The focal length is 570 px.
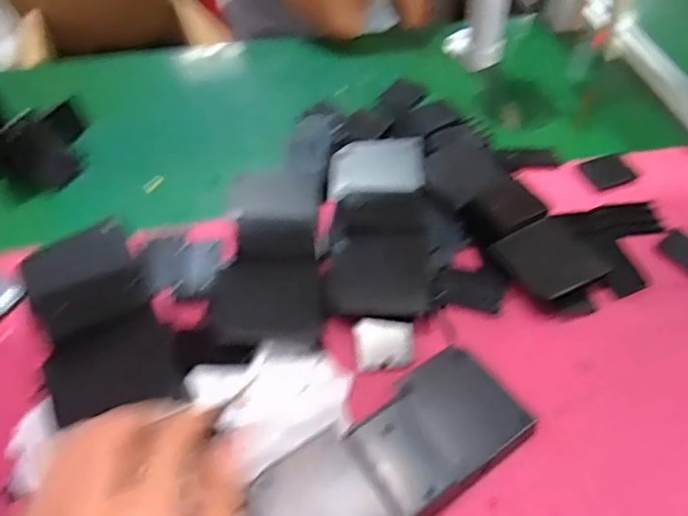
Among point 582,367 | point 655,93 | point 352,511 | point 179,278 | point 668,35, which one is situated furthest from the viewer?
point 668,35

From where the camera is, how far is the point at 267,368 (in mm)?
393

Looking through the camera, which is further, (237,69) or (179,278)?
(237,69)

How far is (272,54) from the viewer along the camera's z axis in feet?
2.132

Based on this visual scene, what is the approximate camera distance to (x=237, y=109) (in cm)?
59.4

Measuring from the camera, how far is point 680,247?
0.445 metres

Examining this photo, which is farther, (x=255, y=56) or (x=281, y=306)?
(x=255, y=56)

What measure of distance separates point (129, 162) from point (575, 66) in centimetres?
51.0

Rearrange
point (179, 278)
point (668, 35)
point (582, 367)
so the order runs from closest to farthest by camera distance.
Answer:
1. point (582, 367)
2. point (179, 278)
3. point (668, 35)

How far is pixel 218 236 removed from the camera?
1.498 feet

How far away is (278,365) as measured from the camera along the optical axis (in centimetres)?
39.4

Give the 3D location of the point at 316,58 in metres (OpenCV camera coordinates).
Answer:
(-0.029, -0.227, 0.652)

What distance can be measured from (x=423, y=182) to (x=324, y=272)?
110 mm

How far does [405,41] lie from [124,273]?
1.368 ft

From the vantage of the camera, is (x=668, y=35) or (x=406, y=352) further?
(x=668, y=35)

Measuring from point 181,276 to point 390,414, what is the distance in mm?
187

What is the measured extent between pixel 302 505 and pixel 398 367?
10.7 centimetres

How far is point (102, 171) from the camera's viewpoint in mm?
532

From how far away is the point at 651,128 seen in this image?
1.870 feet

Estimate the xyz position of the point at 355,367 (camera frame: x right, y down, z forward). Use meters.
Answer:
(0.010, 0.073, 0.394)

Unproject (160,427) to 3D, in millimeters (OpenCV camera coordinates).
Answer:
(-86, 81, 300)

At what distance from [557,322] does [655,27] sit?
1625mm

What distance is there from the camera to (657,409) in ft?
1.193
